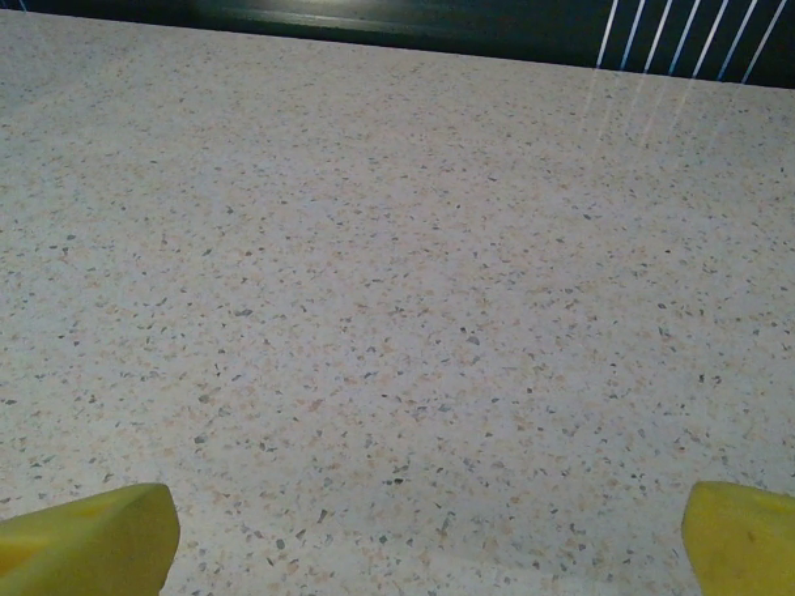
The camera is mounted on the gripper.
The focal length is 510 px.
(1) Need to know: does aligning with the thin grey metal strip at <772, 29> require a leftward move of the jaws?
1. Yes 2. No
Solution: 2
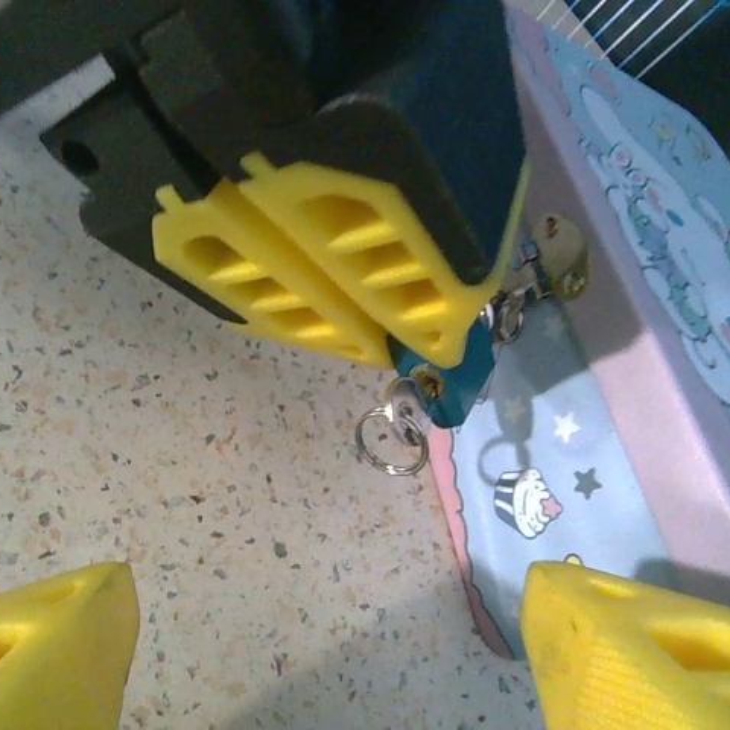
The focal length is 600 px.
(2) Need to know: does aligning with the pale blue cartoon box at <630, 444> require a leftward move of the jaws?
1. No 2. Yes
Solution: 1
